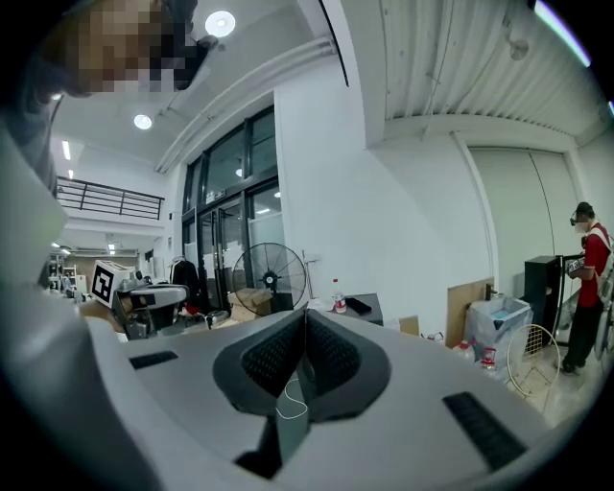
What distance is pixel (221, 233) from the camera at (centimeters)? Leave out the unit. 271.2
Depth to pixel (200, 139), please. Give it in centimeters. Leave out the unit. 290.1
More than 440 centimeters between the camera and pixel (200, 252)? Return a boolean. false
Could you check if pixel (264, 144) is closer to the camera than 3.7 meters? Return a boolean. true
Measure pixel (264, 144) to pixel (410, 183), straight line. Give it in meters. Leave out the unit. 2.700
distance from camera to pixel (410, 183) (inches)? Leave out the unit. 50.0
